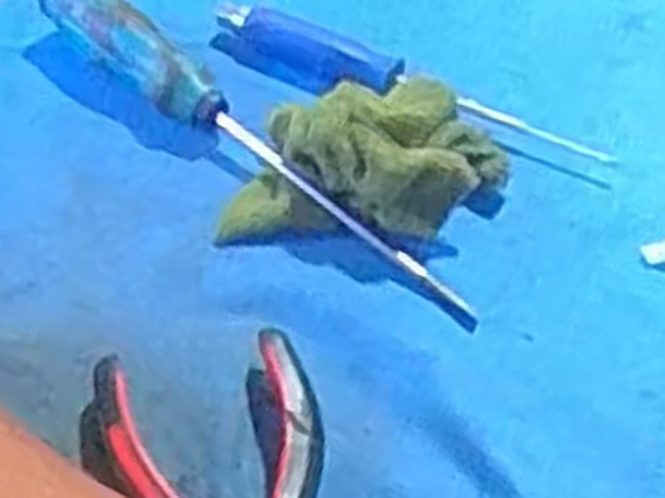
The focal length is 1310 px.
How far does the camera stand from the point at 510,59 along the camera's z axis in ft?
2.029

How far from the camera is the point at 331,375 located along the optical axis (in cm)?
48.0

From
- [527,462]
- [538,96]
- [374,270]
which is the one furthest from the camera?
[538,96]

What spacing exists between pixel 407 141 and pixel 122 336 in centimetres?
13.5

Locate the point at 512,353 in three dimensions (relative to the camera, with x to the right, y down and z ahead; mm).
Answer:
(68, 39, 495)

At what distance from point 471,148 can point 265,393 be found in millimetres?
143

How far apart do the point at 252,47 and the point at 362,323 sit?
172mm

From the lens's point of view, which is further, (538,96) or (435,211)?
(538,96)

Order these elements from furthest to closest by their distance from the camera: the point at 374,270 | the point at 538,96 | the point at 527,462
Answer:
the point at 538,96 → the point at 374,270 → the point at 527,462

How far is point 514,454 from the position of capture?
0.459 meters

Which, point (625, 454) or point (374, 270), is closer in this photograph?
point (625, 454)

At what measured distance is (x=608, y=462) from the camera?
18.20 inches

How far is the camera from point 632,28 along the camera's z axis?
0.637 m

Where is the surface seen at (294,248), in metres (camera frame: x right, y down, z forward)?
(-0.015, 0.000, 0.519)

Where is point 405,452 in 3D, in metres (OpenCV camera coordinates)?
(0.025, 0.071, 0.457)

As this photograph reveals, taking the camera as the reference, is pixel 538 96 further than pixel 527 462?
Yes

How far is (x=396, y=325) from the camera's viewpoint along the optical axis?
0.498 metres

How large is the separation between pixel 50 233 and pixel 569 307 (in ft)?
0.678

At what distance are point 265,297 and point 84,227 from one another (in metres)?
0.081

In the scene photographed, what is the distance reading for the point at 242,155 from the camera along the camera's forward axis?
0.553 m

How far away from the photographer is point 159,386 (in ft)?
1.556

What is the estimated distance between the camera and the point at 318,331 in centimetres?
49.3

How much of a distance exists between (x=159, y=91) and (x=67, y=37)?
0.057 m
